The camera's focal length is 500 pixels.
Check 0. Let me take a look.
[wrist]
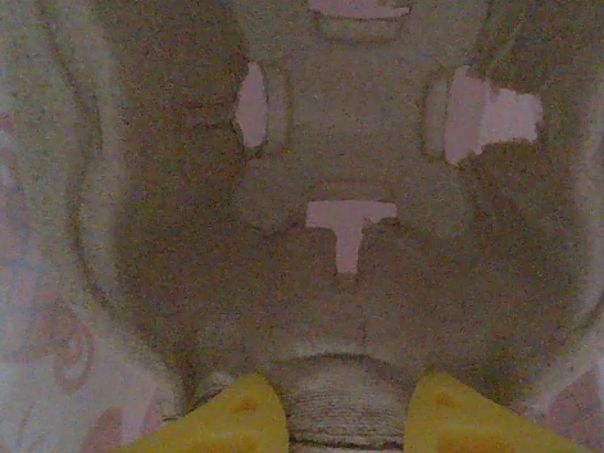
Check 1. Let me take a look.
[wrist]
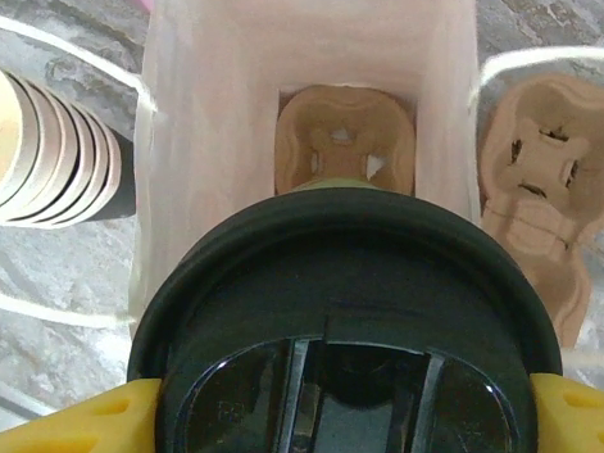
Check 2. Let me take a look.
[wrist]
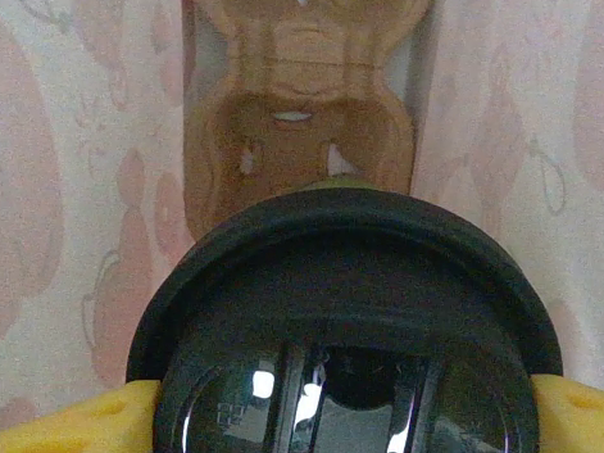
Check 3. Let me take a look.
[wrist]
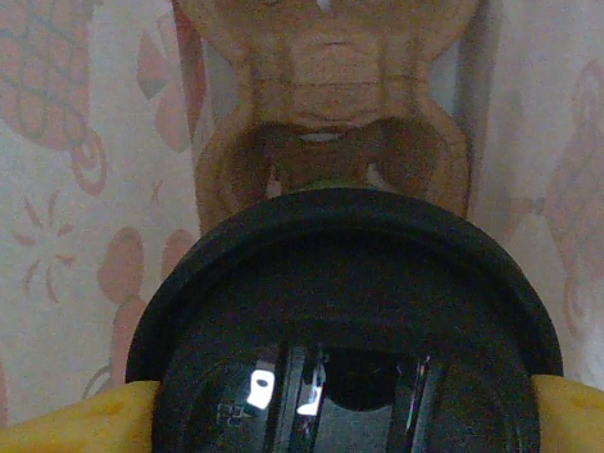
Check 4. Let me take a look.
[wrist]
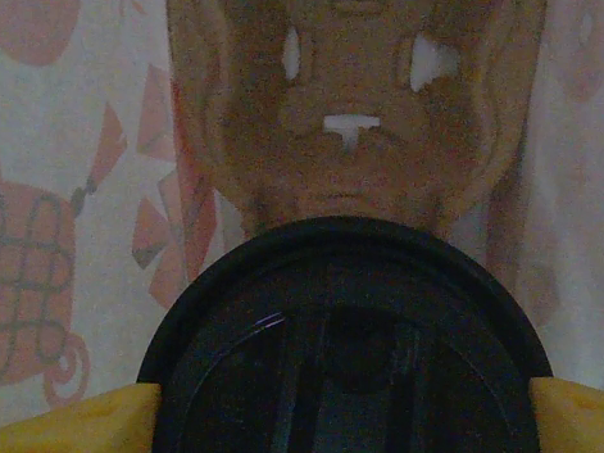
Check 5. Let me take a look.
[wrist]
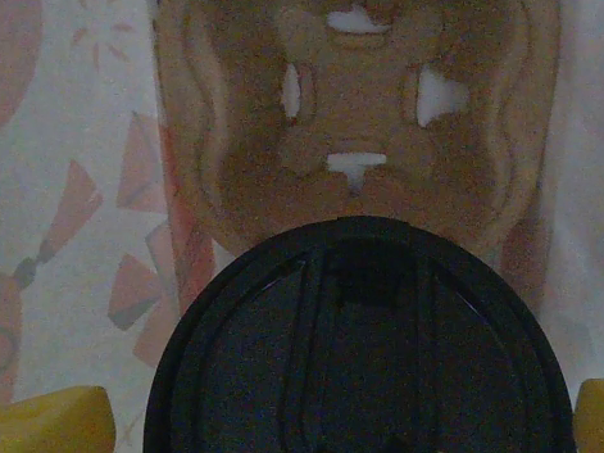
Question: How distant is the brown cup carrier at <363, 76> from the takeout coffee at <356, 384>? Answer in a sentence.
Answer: The real-world distance between the takeout coffee at <356, 384> and the brown cup carrier at <363, 76> is approximately 4.6 in.

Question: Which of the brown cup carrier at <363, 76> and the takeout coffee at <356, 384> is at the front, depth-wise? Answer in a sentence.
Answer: Between the takeout coffee at <356, 384> and the brown cup carrier at <363, 76>, the nearer to the camera turns out to be the takeout coffee.

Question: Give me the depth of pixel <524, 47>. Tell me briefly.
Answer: Pixel <524, 47> has a depth from the camera of 5.0 in.

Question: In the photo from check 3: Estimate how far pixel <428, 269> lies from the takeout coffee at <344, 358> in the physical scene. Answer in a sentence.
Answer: The distance separating the takeout coffee at <344, 358> and pixel <428, 269> is roughly 0.8 in.

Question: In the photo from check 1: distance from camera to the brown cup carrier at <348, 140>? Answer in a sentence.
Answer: The camera depth at the brown cup carrier at <348, 140> is 16.4 in.

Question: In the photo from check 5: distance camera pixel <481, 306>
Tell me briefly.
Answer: Along the camera's viewing axis, pixel <481, 306> is 4.0 in out.

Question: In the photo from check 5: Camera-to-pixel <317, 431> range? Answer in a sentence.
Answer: From where the picture was taken, pixel <317, 431> is about 3.6 in away.

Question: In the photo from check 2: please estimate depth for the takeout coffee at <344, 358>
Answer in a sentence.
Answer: The camera is separated from the takeout coffee at <344, 358> by 3.1 in.

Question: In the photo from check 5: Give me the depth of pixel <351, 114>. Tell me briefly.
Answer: In camera coordinates, pixel <351, 114> has a depth of 7.1 in.

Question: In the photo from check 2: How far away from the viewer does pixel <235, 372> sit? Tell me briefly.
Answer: The distance between the lens and pixel <235, 372> is 3.2 in.

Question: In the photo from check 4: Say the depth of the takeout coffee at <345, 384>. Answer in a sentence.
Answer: From where the picture was taken, the takeout coffee at <345, 384> is about 3.2 in away.

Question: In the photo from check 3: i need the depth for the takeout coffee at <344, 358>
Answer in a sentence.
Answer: The distance from the camera to the takeout coffee at <344, 358> comes out to 3.0 in.

